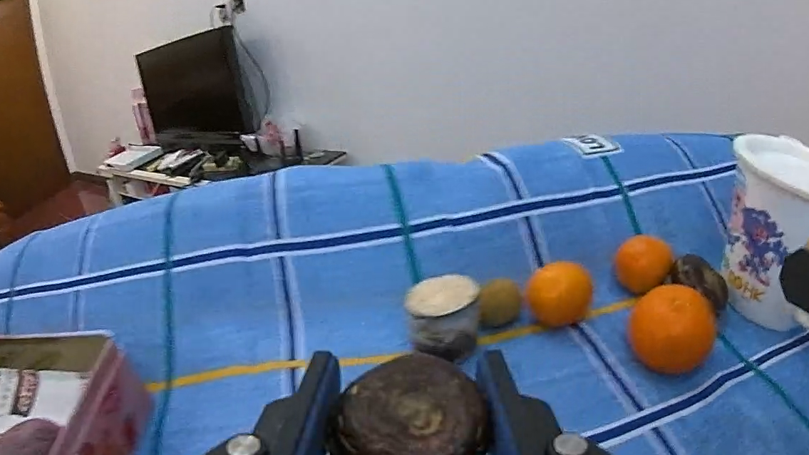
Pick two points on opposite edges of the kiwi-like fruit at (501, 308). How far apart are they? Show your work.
Actual size: about 2.7 cm
Endpoints: (501, 279), (501, 327)
Size in the image = 327 - 279 = 48 px
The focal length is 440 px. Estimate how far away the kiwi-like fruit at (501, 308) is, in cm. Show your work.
Distance = focal length * actual size / size in the image = 440 * 2.7 / 48 = 24.8 cm
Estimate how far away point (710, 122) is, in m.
0.89
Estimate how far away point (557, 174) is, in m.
0.28
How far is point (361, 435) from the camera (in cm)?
9.1
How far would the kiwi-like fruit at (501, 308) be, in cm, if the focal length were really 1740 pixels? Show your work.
Distance = focal length * actual size / size in the image = 1740 * 2.7 / 48 = 97.9 cm
